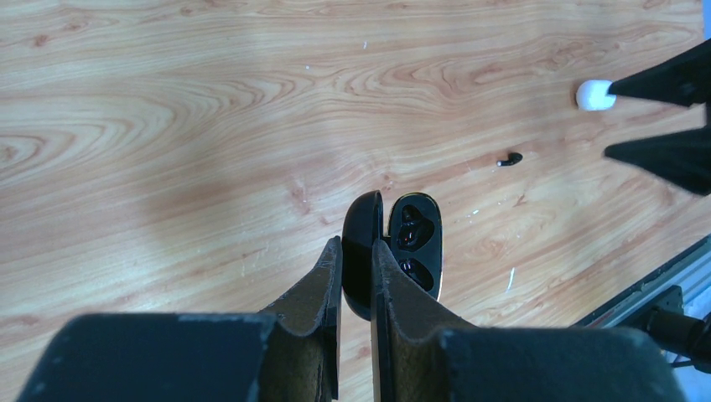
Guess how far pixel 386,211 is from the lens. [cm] 36.9 cm
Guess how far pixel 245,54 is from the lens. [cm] 30.1 cm
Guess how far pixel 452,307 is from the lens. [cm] 41.5 cm
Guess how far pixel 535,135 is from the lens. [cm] 46.0 cm
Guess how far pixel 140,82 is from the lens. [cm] 26.9 cm
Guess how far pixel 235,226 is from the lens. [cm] 30.5 cm
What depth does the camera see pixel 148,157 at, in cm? 27.5 cm
